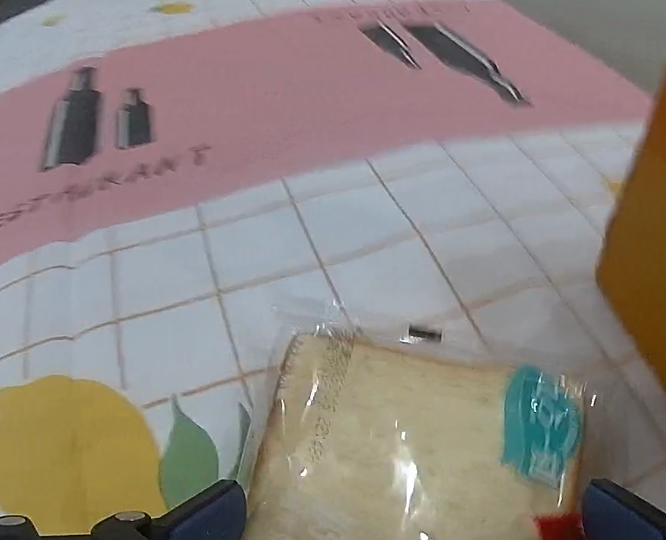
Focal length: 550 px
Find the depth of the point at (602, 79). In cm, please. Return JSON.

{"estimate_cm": 38}

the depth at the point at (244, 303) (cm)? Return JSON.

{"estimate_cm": 22}

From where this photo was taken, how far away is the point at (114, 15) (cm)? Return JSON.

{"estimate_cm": 54}

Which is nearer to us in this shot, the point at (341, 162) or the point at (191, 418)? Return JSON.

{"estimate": "point at (191, 418)"}

